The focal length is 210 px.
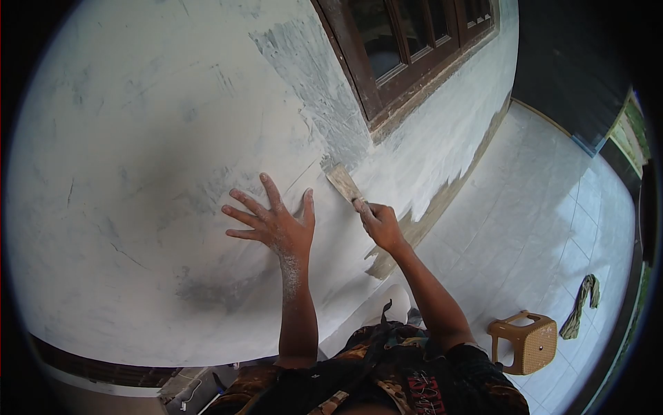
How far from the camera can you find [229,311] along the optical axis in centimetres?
44.3

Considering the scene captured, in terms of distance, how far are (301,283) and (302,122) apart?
26.9cm

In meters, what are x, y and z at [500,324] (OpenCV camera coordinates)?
(1.061, 0.694, 0.862)

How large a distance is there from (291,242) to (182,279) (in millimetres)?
220

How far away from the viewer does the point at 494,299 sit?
1.025 meters

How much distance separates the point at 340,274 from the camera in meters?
0.771

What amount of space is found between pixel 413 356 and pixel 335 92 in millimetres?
452

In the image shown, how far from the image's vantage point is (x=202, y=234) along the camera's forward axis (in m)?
0.286

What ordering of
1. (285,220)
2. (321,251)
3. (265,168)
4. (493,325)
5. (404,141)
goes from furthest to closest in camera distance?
(493,325) → (321,251) → (404,141) → (285,220) → (265,168)

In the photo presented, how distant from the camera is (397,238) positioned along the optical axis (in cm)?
40.0

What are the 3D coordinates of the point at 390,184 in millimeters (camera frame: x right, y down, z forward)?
(170, -80, 589)

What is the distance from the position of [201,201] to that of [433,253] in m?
1.472

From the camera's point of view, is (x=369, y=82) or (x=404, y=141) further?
(x=404, y=141)

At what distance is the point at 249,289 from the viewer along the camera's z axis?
45.1 centimetres

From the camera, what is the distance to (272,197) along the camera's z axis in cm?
32.2

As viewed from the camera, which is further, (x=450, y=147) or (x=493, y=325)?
(x=493, y=325)

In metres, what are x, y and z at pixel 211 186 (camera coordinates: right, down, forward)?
(-0.163, -0.035, 0.255)

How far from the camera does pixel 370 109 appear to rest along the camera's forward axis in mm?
404

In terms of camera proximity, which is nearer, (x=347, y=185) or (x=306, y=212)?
(x=306, y=212)

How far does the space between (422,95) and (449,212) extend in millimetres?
1222

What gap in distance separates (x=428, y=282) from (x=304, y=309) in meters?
0.244

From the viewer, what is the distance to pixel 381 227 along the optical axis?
39.8cm

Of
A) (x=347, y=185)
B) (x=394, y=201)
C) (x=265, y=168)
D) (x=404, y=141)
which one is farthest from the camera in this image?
(x=394, y=201)
